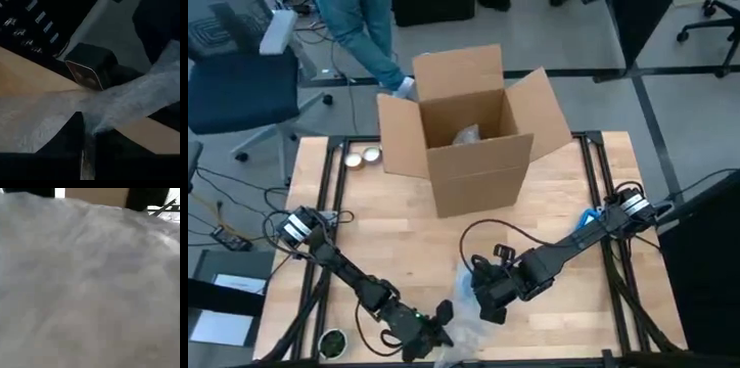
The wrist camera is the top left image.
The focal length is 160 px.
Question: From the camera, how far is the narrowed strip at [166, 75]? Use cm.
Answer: 13.8

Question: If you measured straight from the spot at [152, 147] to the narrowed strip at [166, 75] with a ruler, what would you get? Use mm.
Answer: 60

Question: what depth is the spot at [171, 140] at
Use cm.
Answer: 13.8

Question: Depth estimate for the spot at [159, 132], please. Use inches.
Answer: 5.7

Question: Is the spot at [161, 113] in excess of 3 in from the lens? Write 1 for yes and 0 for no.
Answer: 1

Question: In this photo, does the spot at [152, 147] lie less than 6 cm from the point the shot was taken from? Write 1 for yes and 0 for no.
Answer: 0

